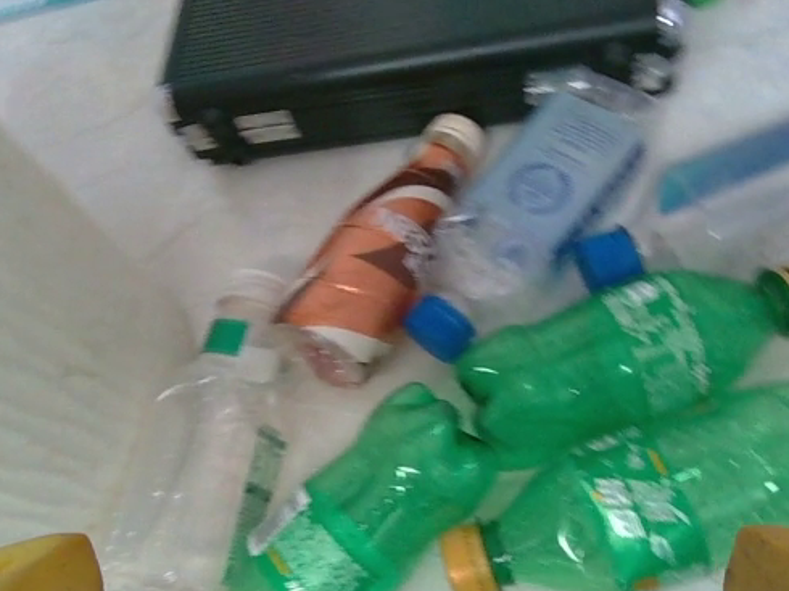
Which vertical direction in the image is the yellow cap near (467, 567) from the green bottle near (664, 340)? Answer up or down. Answer: Down
Looking at this image, if the gripper moves 65 millimeters forward, will the fingertips travel beyond the green bottle? Return a boolean. Answer: False
Is the yellow cap near (467, 567) sitting left or right of the green bottle in the photo? Answer: Left
After the gripper moves 200 millimeters in its pointing direction, are the fingertips short of the point level with the yellow cap near (467, 567)? Return a boolean. Answer: False
